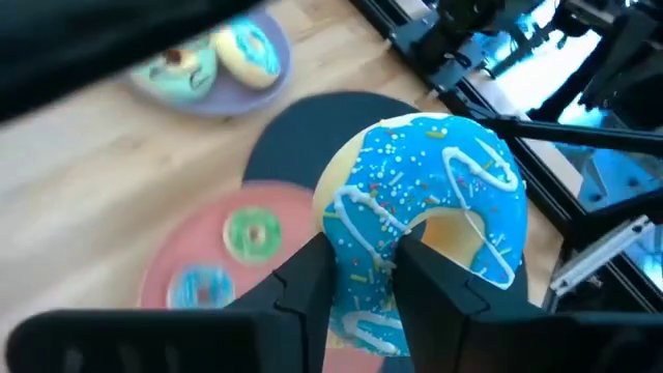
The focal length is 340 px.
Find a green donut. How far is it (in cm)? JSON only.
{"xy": [252, 229], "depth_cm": 28.6}
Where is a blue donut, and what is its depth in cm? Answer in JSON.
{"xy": [203, 281], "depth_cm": 25.4}
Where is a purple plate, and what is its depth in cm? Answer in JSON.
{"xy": [231, 99], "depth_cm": 34.7}
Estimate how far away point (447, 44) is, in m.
0.490
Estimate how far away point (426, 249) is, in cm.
9.0
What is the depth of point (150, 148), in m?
0.300
